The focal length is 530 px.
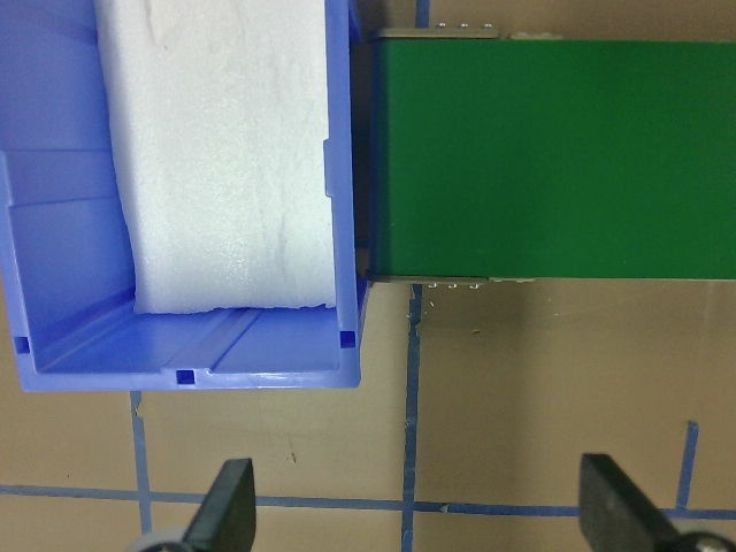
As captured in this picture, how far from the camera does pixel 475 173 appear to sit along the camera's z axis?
0.346 m

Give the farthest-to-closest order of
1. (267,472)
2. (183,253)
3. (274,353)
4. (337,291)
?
(267,472) > (183,253) > (274,353) > (337,291)

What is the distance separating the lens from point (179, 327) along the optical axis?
1.277ft

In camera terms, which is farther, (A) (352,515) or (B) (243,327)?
(A) (352,515)

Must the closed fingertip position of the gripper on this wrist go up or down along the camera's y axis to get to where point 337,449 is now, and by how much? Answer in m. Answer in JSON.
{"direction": "down", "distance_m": 0.093}

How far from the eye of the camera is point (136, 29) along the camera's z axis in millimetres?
372

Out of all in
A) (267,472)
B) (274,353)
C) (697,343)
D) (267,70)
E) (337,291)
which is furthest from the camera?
(267,472)

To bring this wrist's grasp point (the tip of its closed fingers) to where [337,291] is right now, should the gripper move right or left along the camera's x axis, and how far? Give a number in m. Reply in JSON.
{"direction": "left", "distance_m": 0.031}

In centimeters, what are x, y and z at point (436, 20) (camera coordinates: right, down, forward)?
(4.8, -19.0, 39.3)

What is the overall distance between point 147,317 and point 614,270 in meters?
0.339

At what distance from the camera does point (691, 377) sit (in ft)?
1.453

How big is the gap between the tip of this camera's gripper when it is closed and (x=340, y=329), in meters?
0.146

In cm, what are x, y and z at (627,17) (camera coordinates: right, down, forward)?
(18.7, -19.0, 38.8)

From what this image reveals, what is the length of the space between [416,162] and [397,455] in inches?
10.31

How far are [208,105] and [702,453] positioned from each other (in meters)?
0.491

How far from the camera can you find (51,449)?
482mm

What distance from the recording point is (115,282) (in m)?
0.395

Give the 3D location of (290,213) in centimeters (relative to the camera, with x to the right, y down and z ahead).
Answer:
(-5.9, -4.8, 39.3)

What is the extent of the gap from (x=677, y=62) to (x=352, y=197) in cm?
22.3

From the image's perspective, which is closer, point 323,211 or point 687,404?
point 323,211

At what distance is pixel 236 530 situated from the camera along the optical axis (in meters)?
0.128

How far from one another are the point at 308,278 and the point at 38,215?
0.582 feet

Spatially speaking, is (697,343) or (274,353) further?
(697,343)

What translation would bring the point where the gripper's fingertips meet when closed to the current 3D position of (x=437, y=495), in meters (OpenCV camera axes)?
(0.047, 0.136, 0.315)

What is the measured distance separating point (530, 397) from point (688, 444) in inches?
5.62

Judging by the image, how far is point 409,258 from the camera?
0.358 metres

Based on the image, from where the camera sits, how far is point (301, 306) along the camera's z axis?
1.337 feet
